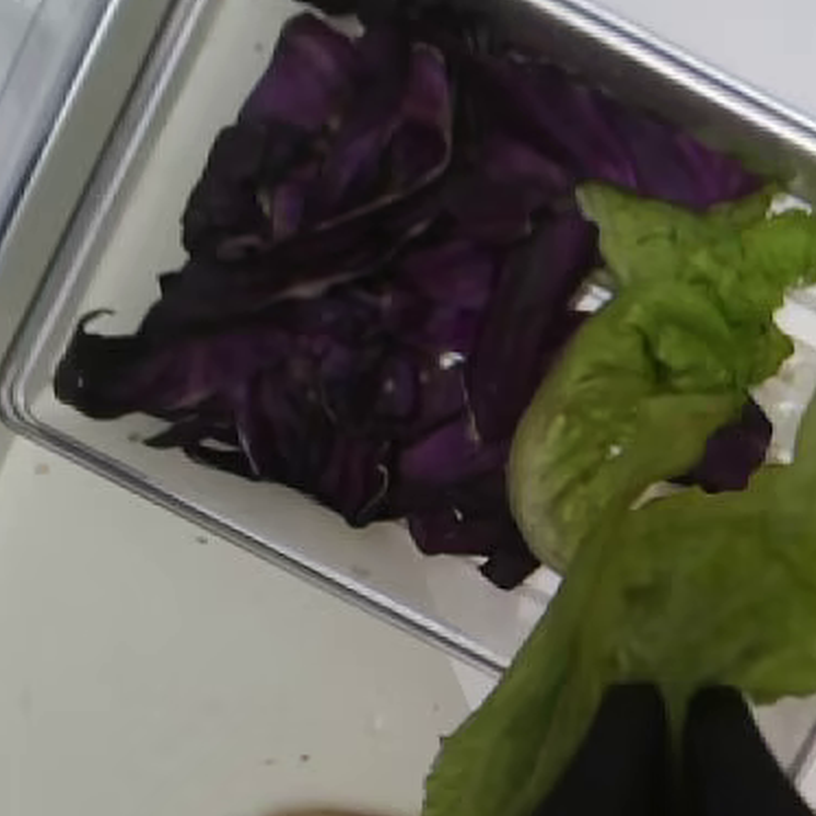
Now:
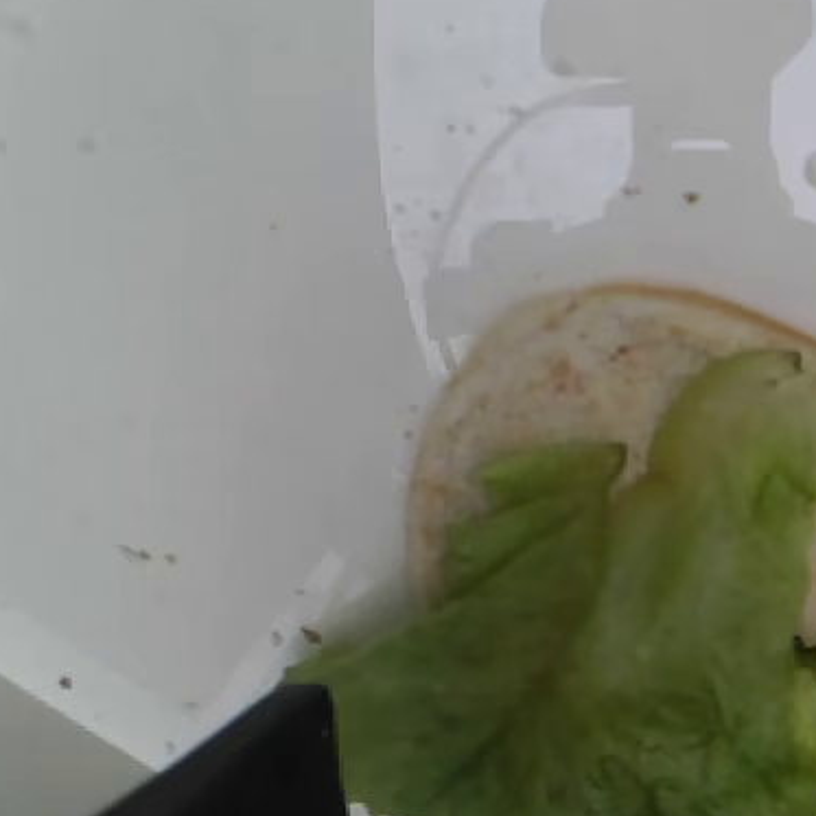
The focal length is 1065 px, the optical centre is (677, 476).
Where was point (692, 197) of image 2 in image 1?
[302, 761]
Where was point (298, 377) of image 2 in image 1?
out of view
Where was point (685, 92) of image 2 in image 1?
[282, 706]
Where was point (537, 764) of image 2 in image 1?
out of view
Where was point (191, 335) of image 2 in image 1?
out of view
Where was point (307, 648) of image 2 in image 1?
out of view
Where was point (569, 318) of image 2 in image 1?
out of view
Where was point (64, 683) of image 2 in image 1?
out of view
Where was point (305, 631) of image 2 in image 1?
out of view
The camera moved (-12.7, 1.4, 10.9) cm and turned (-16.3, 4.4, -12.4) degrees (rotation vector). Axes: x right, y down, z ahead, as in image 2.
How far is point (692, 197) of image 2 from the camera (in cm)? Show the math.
In image 1: (302, 761)
Lens distortion: small
With the camera's turn undone = (302, 761) rotated by (16.3, -4.4, 12.4) degrees = (197, 362)
Disparity in x = 197 - 692 = -495 px
Pixels from centre = 197 - 677 = -480 px
Depth = (focal length * move right - pixels from centre * move ahead) / disparity = (1065 * (-12.7) - (-480) * 10.9) / (-495) = (-13525.5 - (-5232)) / (-495) = -8293.5 / (-495) = 16.8 cm
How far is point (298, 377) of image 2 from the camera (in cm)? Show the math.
In image 1: out of view, so can't triangulate
Estimated depth: about 18.2 cm
